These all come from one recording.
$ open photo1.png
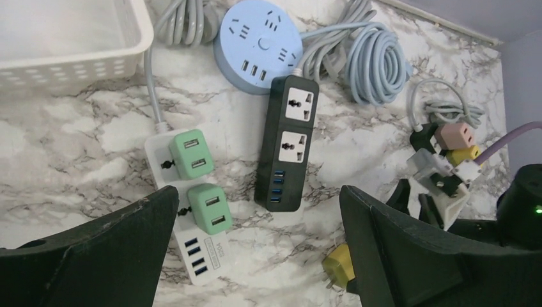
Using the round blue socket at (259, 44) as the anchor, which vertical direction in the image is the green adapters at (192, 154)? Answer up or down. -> down
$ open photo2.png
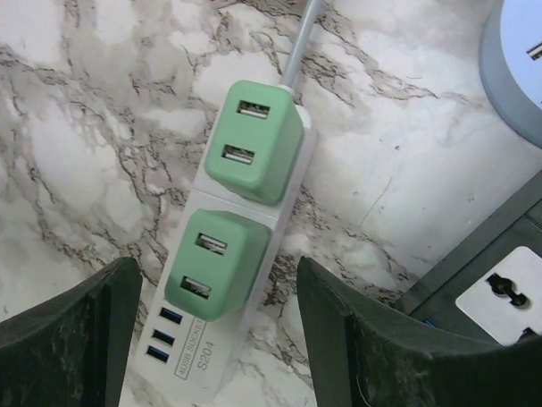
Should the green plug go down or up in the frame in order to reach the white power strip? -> down
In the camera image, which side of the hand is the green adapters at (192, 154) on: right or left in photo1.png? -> left
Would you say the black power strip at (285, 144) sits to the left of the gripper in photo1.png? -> no
